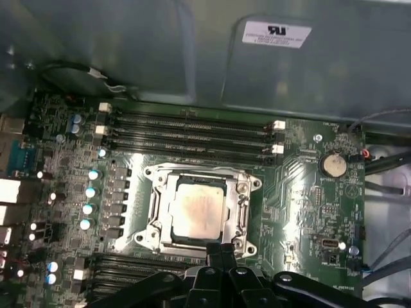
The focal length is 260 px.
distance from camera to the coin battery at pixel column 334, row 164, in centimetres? 21.9
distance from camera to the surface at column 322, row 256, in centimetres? 21.4
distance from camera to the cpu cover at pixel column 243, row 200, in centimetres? 21.3
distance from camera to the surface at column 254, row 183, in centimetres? 22.3
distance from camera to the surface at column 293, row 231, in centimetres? 21.7
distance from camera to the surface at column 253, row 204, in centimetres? 21.9
